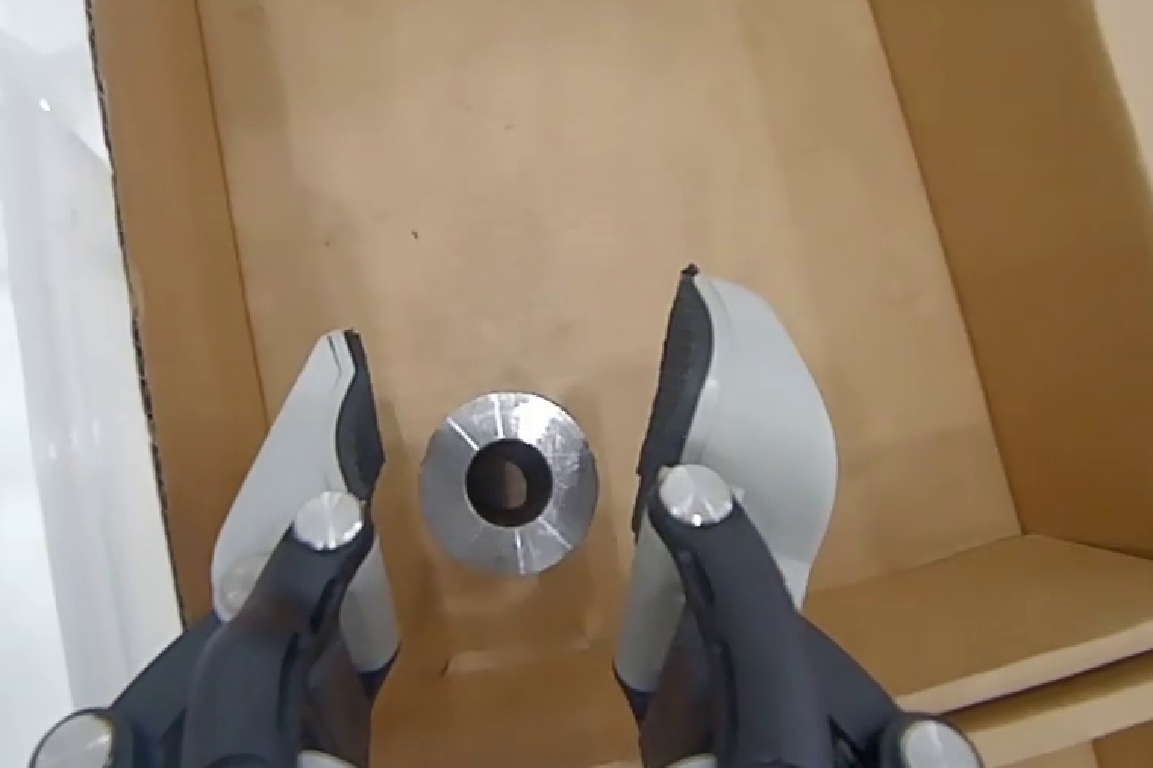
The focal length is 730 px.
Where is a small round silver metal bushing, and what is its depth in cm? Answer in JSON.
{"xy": [508, 479], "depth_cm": 15.3}
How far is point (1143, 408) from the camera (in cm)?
15.7
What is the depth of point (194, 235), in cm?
17.4
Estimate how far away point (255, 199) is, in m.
0.205
